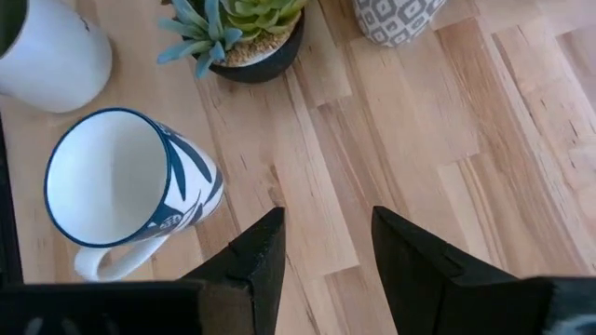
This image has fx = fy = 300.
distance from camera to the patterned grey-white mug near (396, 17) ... 22 cm.
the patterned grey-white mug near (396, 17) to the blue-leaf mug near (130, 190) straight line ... 23 cm.
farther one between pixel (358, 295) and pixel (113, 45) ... Pixel (113, 45).
